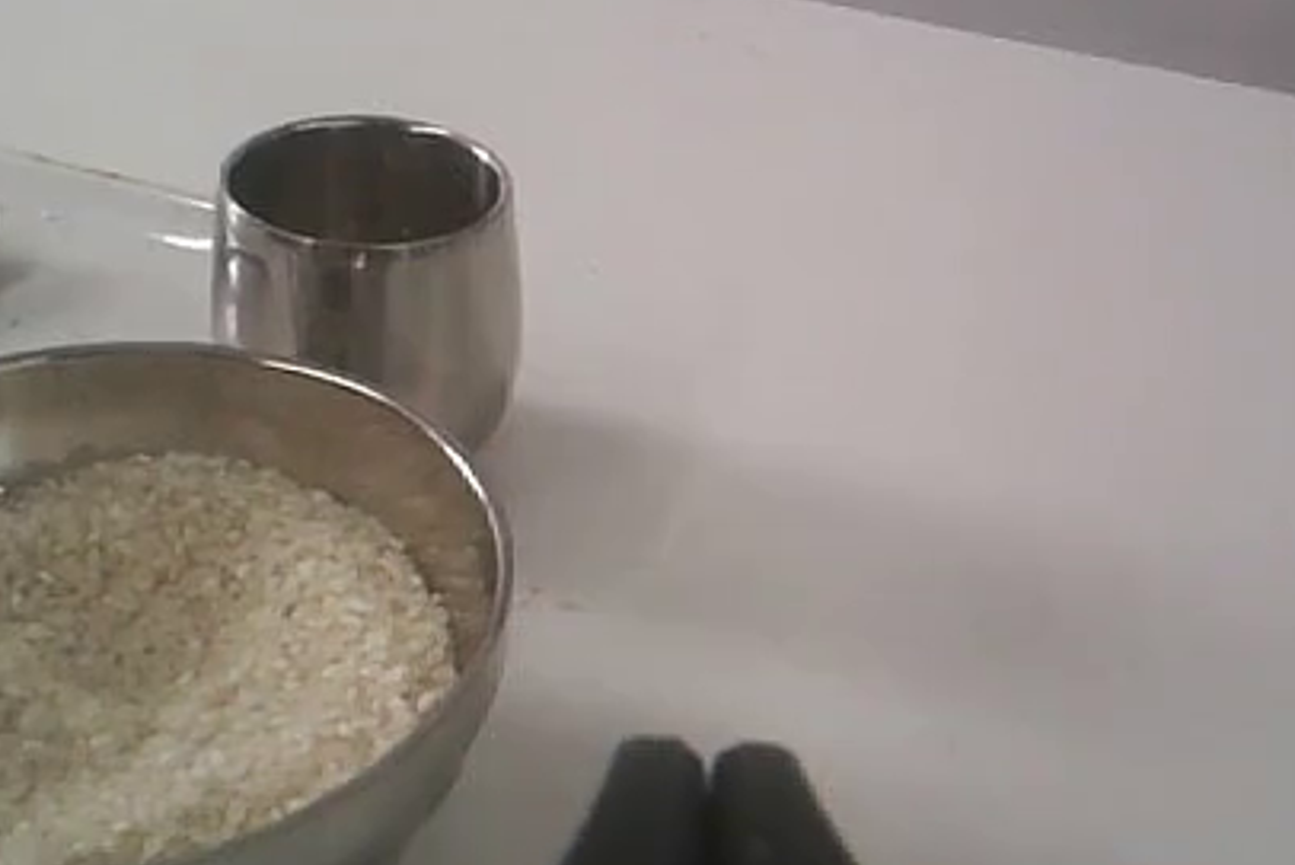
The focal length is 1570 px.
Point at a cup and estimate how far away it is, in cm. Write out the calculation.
Pixel: (365, 266)
Edges: (221, 184), (521, 317)
Span in the image = sqrt((521 - 221)**2 + (317 - 184)**2) = 328 px
True span ~ 8.1 cm
Depth = focal length * true span / span in the image = 1570 * 8.1 / 328 = 38.8 cm
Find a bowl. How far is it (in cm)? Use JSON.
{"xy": [371, 805], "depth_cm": 26.0}
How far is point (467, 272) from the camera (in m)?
0.379
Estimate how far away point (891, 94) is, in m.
0.684
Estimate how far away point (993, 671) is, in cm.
38.8
